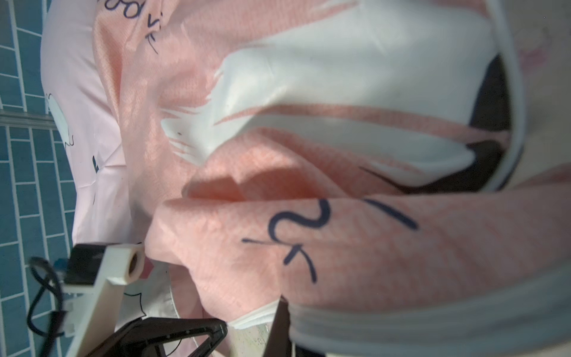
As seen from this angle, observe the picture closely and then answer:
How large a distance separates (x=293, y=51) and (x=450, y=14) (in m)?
0.05

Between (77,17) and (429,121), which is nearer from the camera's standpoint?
(429,121)

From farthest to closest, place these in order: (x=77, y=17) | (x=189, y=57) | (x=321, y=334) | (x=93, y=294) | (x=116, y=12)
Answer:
(x=77, y=17) → (x=116, y=12) → (x=93, y=294) → (x=189, y=57) → (x=321, y=334)

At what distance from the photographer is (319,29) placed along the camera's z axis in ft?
0.26

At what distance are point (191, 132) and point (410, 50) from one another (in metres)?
0.12

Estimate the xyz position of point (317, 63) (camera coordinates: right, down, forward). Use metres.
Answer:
(0.013, -0.044, 0.080)

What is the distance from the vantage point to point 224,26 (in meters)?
0.10

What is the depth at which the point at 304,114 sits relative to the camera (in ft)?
0.29

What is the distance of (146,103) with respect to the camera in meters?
0.18

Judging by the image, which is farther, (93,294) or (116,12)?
(116,12)

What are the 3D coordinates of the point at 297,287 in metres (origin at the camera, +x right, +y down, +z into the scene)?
(0.005, 0.039, 0.080)

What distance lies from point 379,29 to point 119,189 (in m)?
0.35

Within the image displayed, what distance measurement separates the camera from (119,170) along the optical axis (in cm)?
29.1

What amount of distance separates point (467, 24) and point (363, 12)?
0.03 m

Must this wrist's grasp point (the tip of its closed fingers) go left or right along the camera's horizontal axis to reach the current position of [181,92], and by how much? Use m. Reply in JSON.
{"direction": "left", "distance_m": 0.071}

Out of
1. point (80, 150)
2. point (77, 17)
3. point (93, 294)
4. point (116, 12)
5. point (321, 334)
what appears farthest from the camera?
point (80, 150)

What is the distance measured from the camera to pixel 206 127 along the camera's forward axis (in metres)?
0.12

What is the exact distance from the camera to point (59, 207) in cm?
60.3

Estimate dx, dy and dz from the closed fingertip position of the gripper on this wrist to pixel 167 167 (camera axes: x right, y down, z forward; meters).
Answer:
(-0.096, -0.063, 0.067)

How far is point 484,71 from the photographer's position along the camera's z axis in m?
0.07

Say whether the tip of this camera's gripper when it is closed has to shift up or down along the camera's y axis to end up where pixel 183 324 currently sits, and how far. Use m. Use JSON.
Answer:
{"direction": "down", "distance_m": 0.068}

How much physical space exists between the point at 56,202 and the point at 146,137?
0.71 m

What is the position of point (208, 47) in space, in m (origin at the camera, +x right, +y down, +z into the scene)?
(-0.044, -0.071, 0.112)

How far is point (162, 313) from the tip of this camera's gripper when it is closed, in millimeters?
272

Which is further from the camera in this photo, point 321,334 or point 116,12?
point 116,12

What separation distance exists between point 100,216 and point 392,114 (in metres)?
0.39

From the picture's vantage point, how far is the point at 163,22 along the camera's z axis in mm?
185
